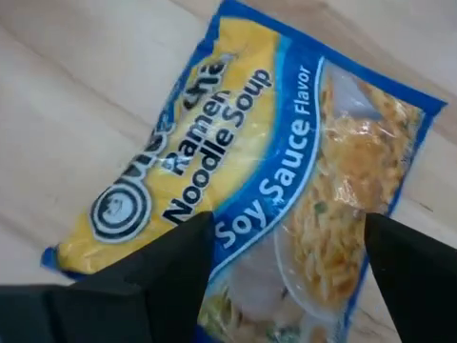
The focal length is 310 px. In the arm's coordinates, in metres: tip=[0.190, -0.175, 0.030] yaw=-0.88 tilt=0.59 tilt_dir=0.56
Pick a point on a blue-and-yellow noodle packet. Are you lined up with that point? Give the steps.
Blue-and-yellow noodle packet: at (258, 181)
Going straight down, the gripper lands at: (288, 225)
Gap right in the image ≈ -0.012 m
Gap up in the image ≈ 0.015 m
Image right, in the arm's axes = (cos(yaw), sin(yaw)) = (cos(-0.88), sin(-0.88)) = (0.637, -0.771)
Image up, in the arm's axes = (-sin(yaw), cos(yaw)) = (0.771, 0.637)
Move = gap right * image right + gap up * image up = -0.012 * (0.637, -0.771) + 0.015 * (0.771, 0.637) = (0.004, 0.019) m
New position = tip + move = (0.190, -0.175) + (0.004, 0.019) = (0.194, -0.156) m
Distance to move = sqrt(0.004^2 + 0.019^2) = 0.019 m
Lined up (within 0.02 m)? 0.019 < 0.02, so yes
